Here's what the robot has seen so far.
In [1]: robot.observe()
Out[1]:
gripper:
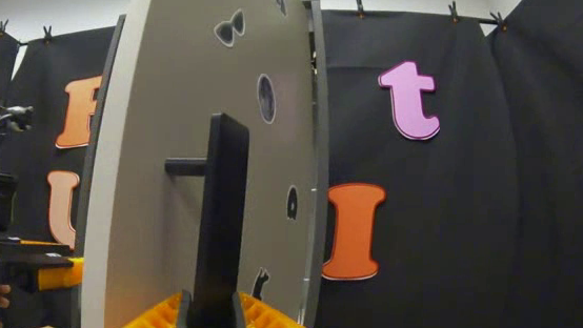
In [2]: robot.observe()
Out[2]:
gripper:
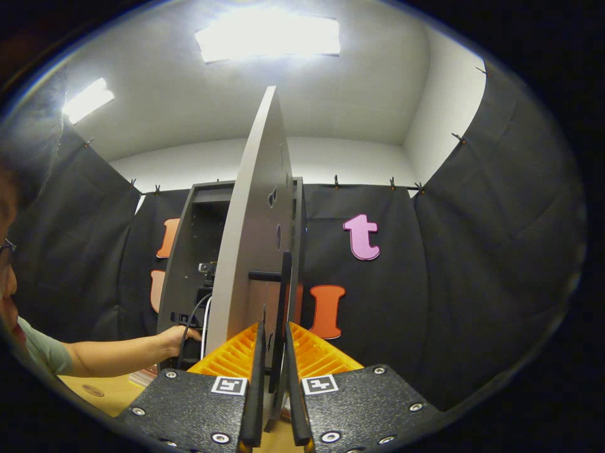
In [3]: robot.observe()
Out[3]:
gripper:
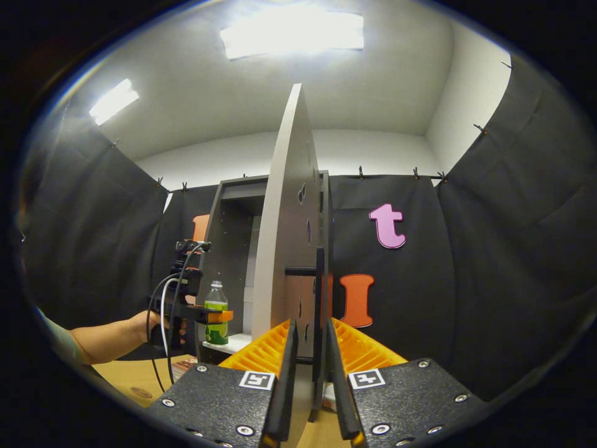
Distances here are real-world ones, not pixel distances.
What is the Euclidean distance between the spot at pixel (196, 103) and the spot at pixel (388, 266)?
2.651 metres.
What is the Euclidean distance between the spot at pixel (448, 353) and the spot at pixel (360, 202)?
1.206 metres.
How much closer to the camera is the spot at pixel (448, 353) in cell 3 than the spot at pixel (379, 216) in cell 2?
0.597 metres.
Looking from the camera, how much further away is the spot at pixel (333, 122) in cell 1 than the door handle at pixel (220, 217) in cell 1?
0.927 metres.
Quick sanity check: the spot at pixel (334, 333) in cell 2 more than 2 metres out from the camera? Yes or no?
No.
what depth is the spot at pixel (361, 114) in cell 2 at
1.998 metres.
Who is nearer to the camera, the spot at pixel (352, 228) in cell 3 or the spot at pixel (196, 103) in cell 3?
The spot at pixel (352, 228) in cell 3.
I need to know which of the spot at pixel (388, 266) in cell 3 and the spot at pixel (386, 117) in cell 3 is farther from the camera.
The spot at pixel (386, 117) in cell 3.
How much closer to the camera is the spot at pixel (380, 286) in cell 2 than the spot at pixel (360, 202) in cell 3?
0.221 metres.
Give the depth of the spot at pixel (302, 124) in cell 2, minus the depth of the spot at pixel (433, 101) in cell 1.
1.088 metres.
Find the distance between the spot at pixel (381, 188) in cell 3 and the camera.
1.232 metres.
